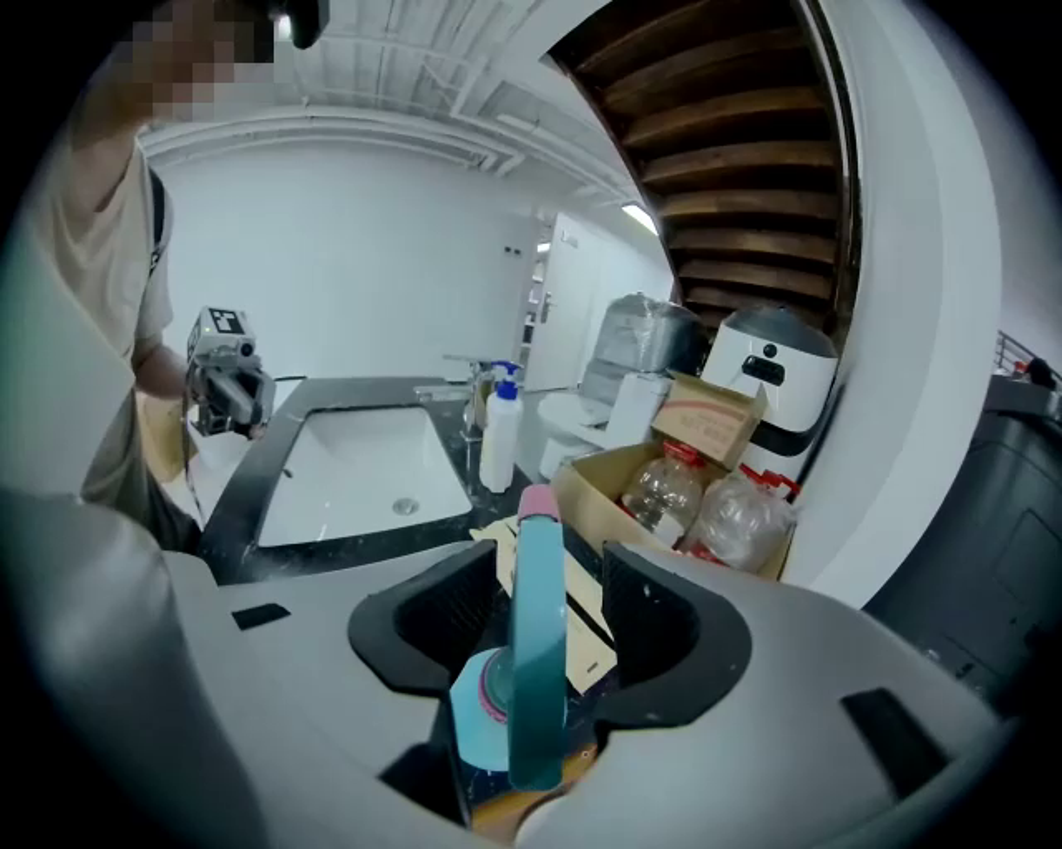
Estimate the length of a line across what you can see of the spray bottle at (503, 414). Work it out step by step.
Physical size ≈ 19.5 cm
Edges: (493, 491), (510, 362)
Size in pixels = sqrt((510 - 493)^2 + (491 - 362)^2) = 130 px
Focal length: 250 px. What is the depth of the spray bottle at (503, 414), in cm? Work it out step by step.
Depth = focal length * physical size / size in pixels = 250 * 19.5 / 130 = 37.5 cm
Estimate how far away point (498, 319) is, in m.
2.467
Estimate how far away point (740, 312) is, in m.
0.831
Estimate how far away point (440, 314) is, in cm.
215.5
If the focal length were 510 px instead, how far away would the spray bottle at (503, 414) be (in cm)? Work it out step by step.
Depth = focal length * physical size / size in pixels = 510 * 19.5 / 130 = 76.5 cm
